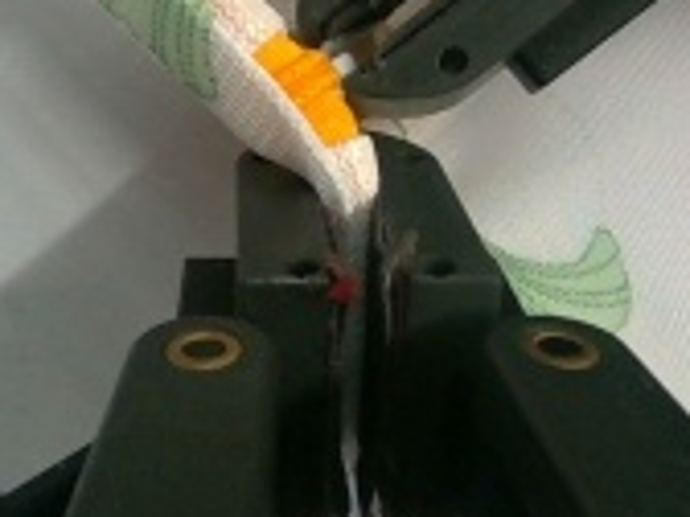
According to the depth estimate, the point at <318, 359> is 0.080 meters from the camera.
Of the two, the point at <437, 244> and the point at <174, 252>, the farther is the point at <174, 252>.
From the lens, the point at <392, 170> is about 0.098 meters away.
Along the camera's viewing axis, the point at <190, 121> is 0.116 meters out.
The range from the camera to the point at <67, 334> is 0.109 meters.
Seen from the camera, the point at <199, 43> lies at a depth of 0.094 meters.
